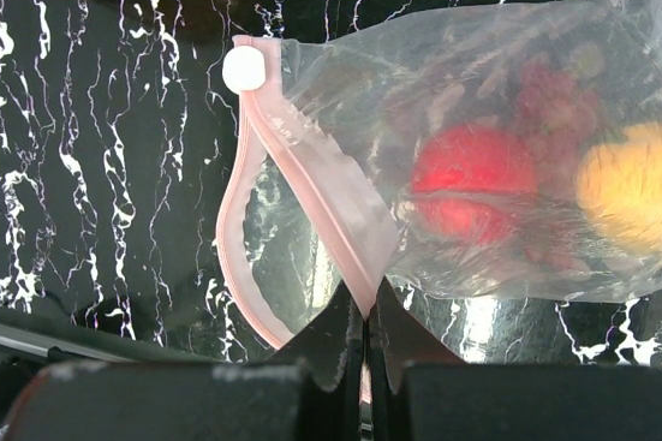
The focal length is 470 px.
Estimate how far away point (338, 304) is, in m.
0.111
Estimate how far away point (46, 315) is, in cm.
51.5
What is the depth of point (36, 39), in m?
0.455
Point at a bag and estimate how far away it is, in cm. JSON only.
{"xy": [549, 152], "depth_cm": 35.0}
